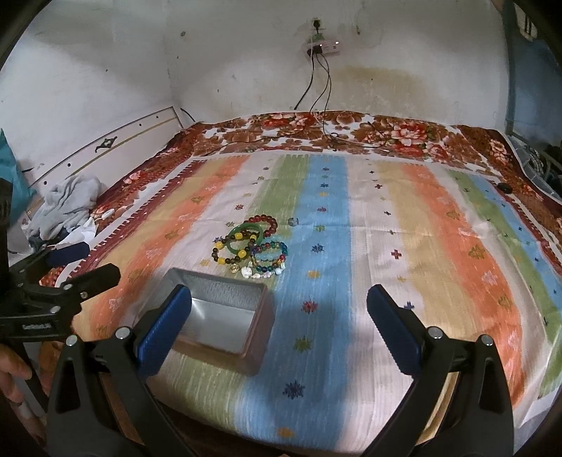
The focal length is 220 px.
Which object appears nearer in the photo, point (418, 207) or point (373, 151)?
point (418, 207)

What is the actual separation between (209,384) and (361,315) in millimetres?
211

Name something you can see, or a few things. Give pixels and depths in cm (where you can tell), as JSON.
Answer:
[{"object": "striped cloth", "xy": [404, 264], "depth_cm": 31.7}, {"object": "small ring", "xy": [292, 221]}, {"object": "wall socket", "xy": [325, 46], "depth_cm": 76.2}, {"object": "green bangle", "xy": [233, 250]}, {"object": "floral blanket", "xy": [386, 134], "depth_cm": 81.9}]

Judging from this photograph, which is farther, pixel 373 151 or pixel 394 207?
pixel 373 151

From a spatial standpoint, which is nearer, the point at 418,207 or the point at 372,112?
the point at 418,207

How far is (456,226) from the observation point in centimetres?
36.8

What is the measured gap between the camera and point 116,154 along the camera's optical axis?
0.799 metres

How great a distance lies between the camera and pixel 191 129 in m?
1.117

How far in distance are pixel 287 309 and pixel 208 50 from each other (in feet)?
4.617

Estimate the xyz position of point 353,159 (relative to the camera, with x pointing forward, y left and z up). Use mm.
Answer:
(678, -244, 230)

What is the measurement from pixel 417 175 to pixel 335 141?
1.308 ft

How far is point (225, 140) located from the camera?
0.961 m

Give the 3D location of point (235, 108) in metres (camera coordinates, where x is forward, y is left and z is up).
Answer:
(1.134, 0.273, 0.715)

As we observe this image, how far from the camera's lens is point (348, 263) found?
337 millimetres

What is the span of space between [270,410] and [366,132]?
101.2 cm

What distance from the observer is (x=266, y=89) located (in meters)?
1.027

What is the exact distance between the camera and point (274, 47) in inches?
33.62

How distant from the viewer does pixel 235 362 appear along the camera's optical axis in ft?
0.603
